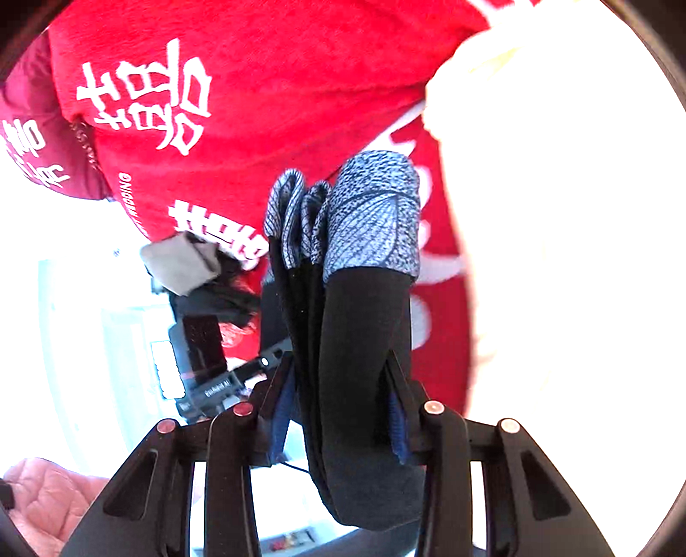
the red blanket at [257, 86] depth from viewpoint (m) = 0.20
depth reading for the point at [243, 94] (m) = 0.21
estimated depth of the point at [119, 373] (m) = 2.27
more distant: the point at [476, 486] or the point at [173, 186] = point at [173, 186]
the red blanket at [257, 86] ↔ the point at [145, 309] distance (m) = 3.11
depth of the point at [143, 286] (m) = 2.17
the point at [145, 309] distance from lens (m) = 2.46
